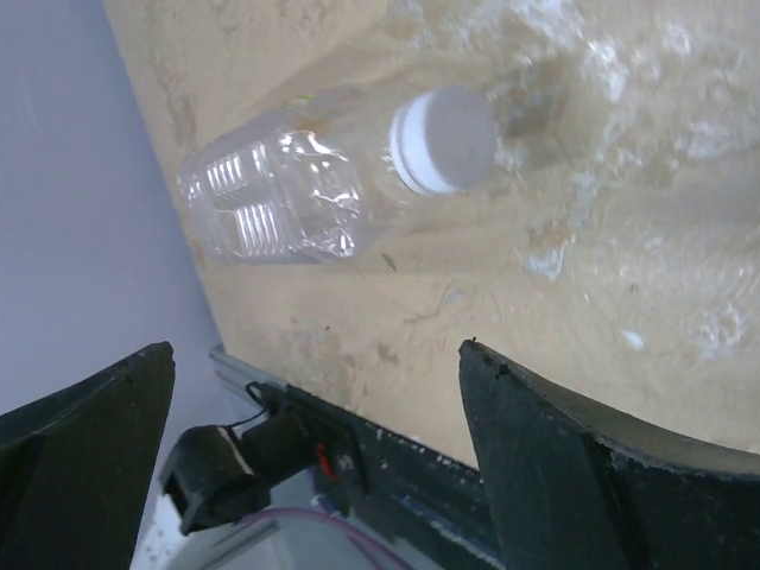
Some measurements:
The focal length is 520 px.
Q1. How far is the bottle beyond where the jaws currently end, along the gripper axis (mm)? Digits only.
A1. 113

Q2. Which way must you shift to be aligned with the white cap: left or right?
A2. right

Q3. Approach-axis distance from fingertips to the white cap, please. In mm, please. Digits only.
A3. 93

